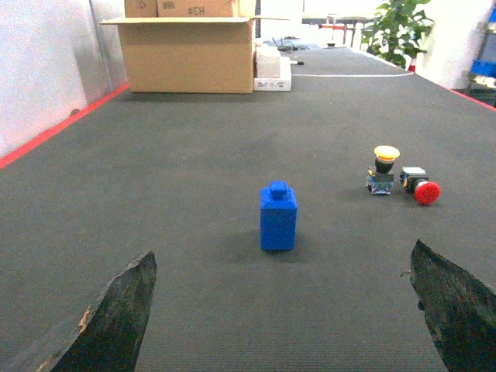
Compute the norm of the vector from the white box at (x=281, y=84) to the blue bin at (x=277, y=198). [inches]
About 34.7in apart.

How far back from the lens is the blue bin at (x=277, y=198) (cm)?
I'd estimate 39.6cm.

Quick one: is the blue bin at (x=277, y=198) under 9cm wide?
Yes

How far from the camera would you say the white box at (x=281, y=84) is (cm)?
It's 117.1cm away.

